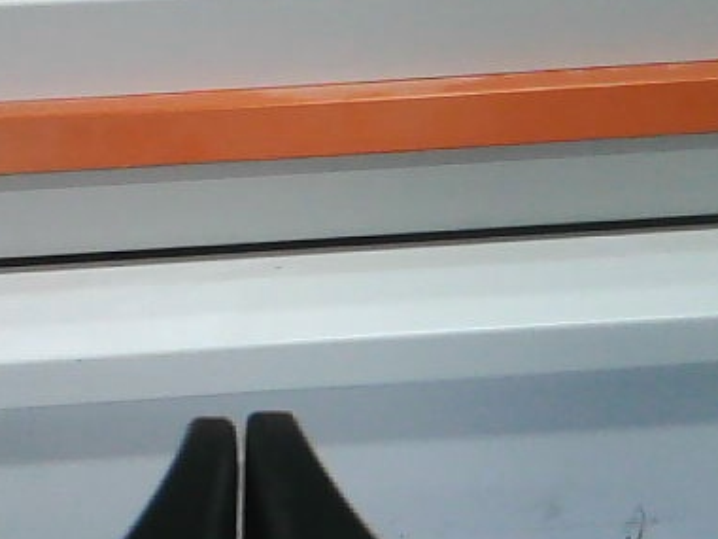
> What's the range from the camera to the point at x=382, y=445 (millimetres)? Leave out the unit.
352
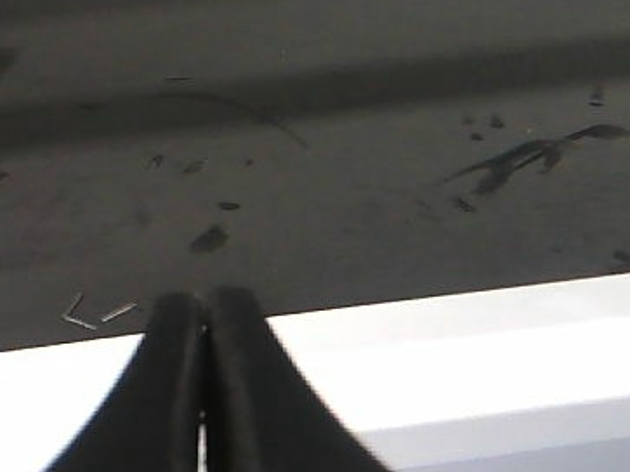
> What's the range from the camera to the point at x=155, y=129 (millimetres)? Leave out the unit.
571
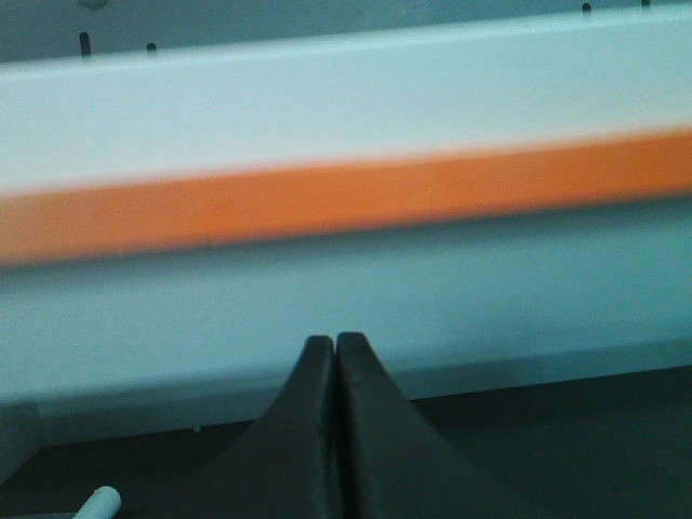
> What's the range from the camera to the point at x=185, y=455 (millimetres)? Leave out the unit.
788
